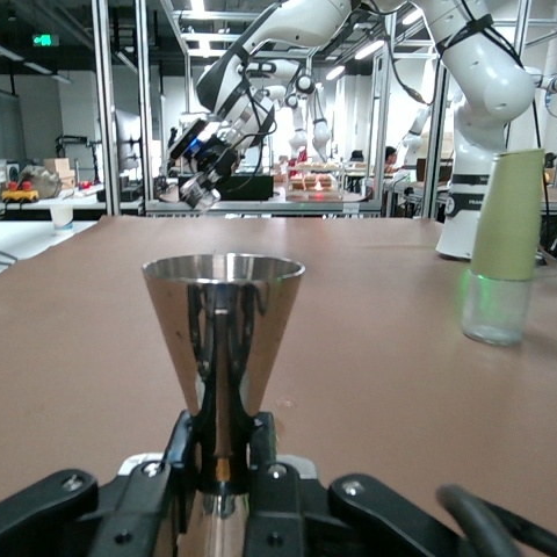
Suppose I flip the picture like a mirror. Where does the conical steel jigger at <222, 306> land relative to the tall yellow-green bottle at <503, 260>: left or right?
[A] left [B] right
[B] right
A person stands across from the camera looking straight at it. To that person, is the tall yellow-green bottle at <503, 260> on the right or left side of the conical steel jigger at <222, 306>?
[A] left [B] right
[A] left
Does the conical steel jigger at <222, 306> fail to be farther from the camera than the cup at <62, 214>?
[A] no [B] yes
[B] yes
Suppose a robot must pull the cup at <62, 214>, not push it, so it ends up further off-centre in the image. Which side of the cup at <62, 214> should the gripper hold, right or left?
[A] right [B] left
[B] left
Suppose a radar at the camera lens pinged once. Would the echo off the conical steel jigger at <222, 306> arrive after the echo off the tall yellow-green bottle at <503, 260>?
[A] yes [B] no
[B] no
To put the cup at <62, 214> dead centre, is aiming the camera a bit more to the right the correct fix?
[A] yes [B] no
[B] no
